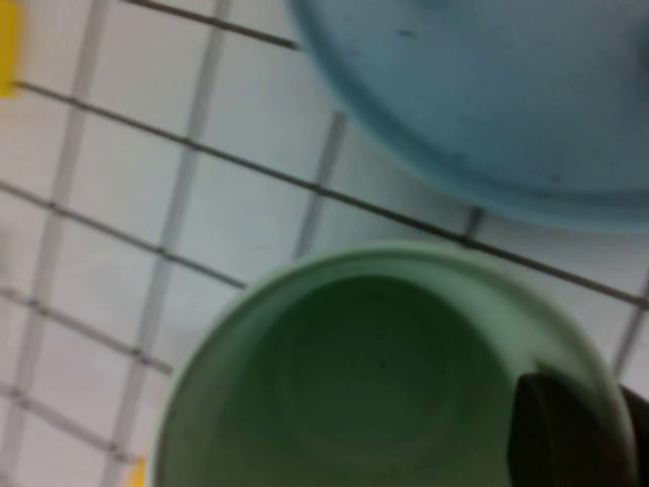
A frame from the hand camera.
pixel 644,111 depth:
15.6 cm
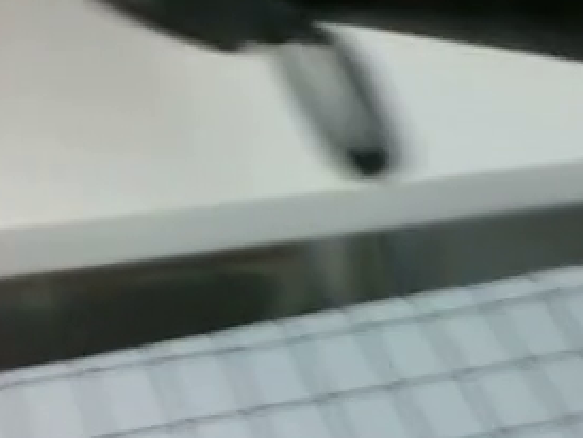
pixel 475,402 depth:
64.9 cm
